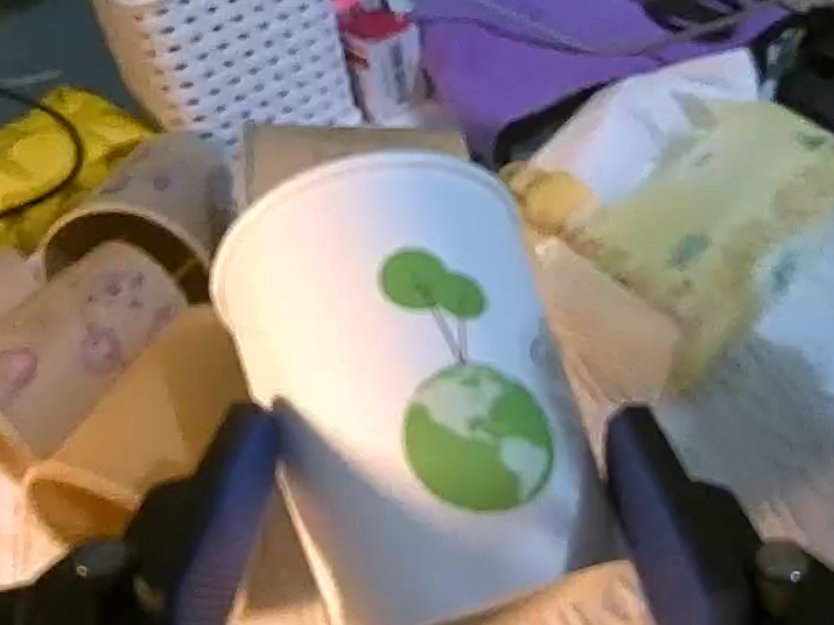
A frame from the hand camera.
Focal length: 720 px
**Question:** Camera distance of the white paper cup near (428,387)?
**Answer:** 0.112 m

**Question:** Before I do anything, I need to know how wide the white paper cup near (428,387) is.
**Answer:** 0.051 m

